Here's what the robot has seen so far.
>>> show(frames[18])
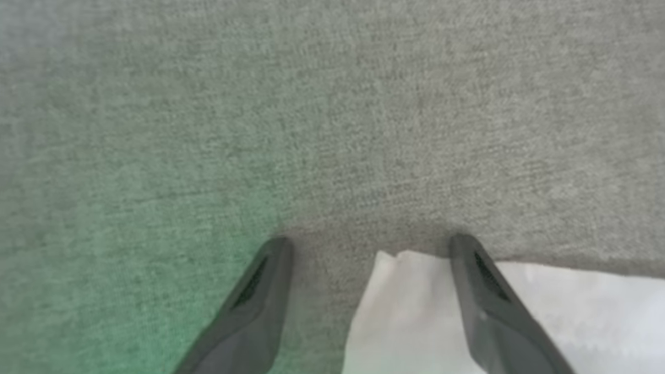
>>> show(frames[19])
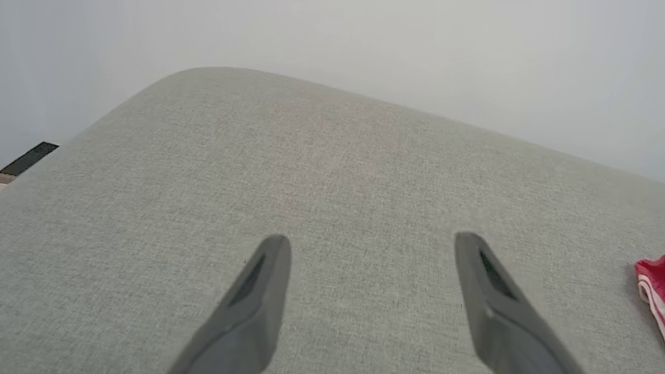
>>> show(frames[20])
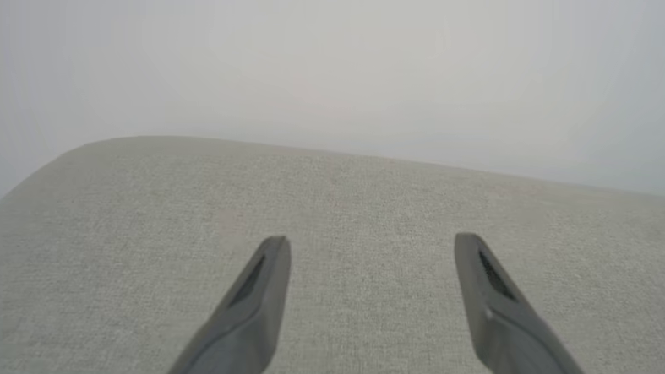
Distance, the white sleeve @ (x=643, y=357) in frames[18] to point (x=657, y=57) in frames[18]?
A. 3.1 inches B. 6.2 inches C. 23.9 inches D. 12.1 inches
A
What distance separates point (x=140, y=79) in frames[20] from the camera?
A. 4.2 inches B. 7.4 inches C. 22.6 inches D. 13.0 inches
C
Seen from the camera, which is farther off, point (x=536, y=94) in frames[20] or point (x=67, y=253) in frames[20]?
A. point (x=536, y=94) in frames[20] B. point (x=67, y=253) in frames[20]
A
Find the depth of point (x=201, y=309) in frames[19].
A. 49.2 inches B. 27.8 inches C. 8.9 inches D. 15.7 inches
C
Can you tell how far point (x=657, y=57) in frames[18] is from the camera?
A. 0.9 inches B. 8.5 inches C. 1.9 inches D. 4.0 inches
D
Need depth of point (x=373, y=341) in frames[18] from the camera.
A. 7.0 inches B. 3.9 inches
B
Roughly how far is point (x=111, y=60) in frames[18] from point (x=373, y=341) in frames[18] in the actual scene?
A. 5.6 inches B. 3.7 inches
B
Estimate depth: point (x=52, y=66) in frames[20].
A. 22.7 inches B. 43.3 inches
A
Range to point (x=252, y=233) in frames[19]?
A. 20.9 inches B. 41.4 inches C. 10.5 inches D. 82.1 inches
C
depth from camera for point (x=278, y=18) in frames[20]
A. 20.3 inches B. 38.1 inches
A
